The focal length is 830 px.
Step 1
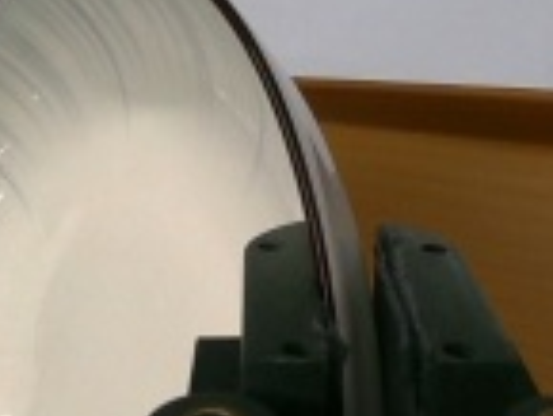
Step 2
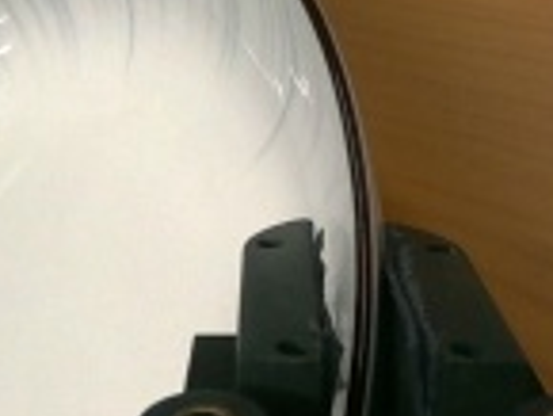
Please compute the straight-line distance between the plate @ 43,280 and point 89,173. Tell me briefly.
About 25 mm.

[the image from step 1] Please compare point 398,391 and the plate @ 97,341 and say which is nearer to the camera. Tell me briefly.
Point 398,391 is closer to the camera.

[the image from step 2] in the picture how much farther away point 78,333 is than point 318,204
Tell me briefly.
Something like 34 mm.

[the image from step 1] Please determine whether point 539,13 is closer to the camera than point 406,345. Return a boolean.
False

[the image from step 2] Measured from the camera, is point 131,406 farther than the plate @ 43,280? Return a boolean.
False

